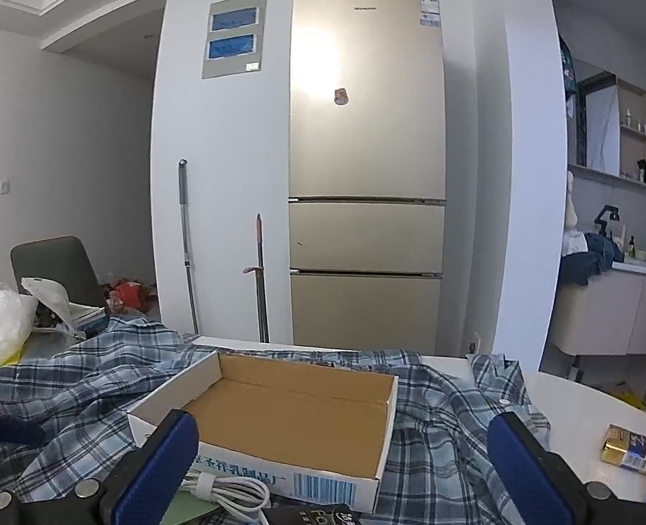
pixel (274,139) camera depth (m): 1.67
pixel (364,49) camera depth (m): 1.07
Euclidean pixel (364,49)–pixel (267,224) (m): 0.97
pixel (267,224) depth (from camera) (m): 1.75
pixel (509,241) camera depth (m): 1.18
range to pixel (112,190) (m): 2.93
